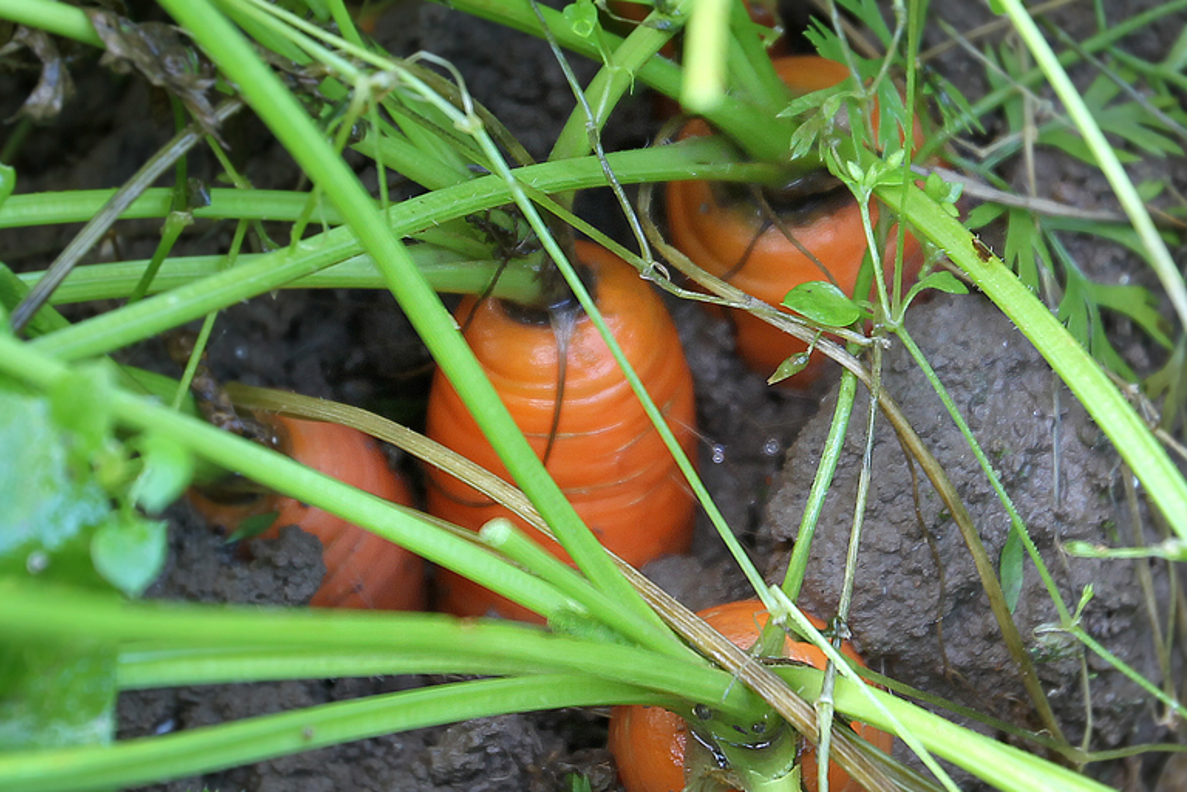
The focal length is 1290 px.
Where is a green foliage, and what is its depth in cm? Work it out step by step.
Location: (823, 303)
Edge pixels: (787, 293), (860, 316)
Apparent span = √((860 - 787)² + (316 - 293)²) = 77 px
Actual span ≈ 1.0 cm
Depth = focal length · actual span / apparent span = 1290 · 1.0 / 77 = 16.8 cm
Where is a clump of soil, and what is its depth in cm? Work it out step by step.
Location: (932, 553)
Edge pixels: (889, 351), (1093, 747)
Apparent span = √((1093 - 889)² + (747 - 351)²) = 445 px
Actual span ≈ 6.8 cm
Depth = focal length · actual span / apparent span = 1290 · 6.8 / 445 = 19.7 cm
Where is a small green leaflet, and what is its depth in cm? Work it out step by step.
Location: (1011, 568)
Edge pixels: (1011, 611), (1013, 526)
Apparent span = √((1013 - 1011)² + (611 - 526)²) = 85 px
Actual span ≈ 1.3 cm
Depth = focal length · actual span / apparent span = 1290 · 1.3 / 85 = 19.7 cm
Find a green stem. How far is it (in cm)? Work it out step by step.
Location: (401, 225)
Edge pixels: (36, 342), (772, 169)
Apparent span = √((772 - 36)² + (342 - 169)²) = 756 px
Actual span ≈ 9.5 cm
Depth = focal length · actual span / apparent span = 1290 · 9.5 / 756 = 16.2 cm
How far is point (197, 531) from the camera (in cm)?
20.0
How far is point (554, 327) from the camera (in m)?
0.199
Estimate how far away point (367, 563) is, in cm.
20.8
